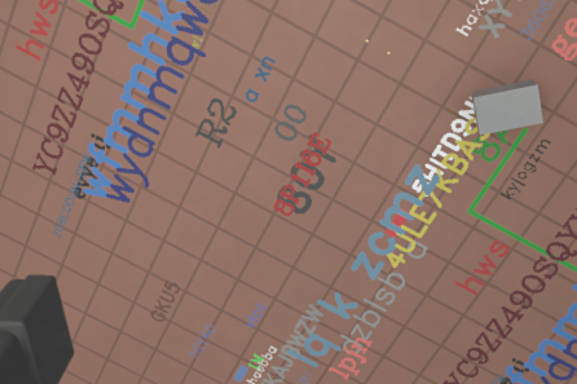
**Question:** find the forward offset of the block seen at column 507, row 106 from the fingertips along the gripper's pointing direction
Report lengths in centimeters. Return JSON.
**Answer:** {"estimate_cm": 25.8}

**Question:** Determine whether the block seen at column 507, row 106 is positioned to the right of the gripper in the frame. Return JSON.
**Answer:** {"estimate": true}

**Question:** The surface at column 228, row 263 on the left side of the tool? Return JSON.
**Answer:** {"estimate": true}

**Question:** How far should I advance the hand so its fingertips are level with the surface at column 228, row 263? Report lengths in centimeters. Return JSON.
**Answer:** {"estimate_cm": 27.7}

